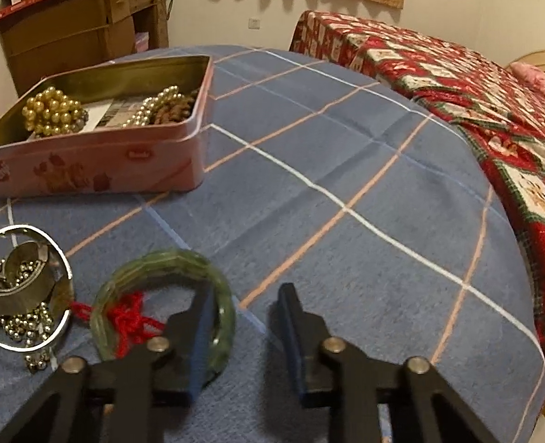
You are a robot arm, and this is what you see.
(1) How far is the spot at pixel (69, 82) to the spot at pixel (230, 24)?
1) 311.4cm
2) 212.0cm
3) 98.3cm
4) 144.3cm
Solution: 2
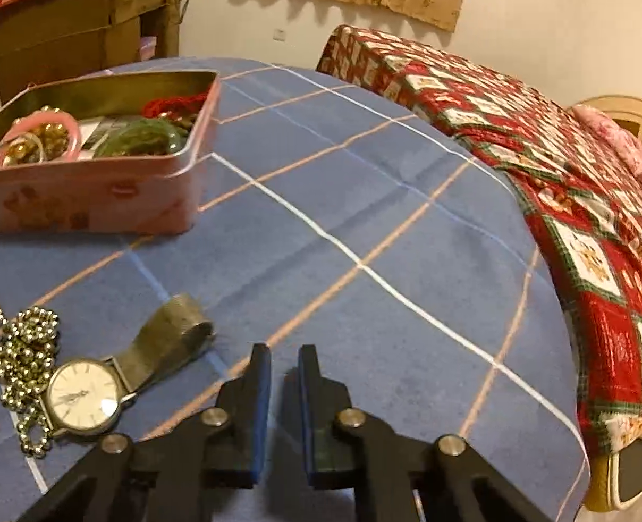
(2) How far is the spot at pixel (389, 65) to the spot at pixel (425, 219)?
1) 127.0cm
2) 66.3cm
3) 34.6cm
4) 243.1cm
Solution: 2
